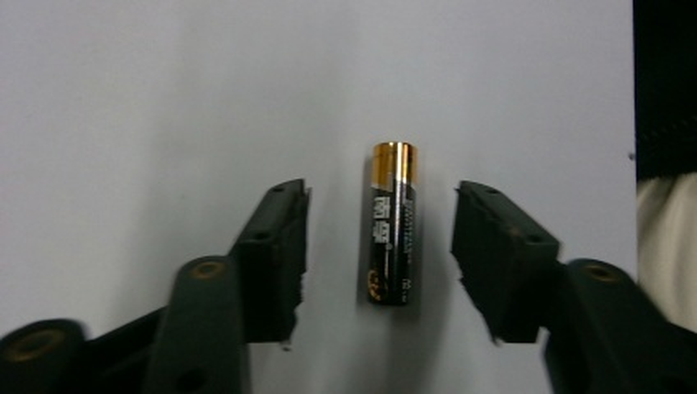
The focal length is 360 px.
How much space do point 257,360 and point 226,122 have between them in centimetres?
8.0

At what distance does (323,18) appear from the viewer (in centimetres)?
13.2

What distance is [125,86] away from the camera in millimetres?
128

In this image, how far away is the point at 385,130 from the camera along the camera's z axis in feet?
0.410

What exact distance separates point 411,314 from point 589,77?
10.6 centimetres

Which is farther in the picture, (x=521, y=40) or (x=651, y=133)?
(x=651, y=133)

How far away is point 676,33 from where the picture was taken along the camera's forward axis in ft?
0.467

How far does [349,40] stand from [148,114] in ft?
0.252

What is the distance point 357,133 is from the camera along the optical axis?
0.409ft

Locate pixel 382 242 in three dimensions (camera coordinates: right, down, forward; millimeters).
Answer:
(10, 13, 106)

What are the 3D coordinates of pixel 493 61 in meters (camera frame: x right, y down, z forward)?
(0.053, -0.050, 0.129)

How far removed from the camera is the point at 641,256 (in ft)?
0.570

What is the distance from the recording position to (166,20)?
132mm

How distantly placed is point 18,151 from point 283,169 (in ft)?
0.305

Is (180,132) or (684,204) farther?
(684,204)

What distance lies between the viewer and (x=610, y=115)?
0.411ft

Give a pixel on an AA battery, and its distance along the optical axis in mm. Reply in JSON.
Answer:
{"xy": [392, 224], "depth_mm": 106}

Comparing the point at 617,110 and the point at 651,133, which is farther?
the point at 651,133
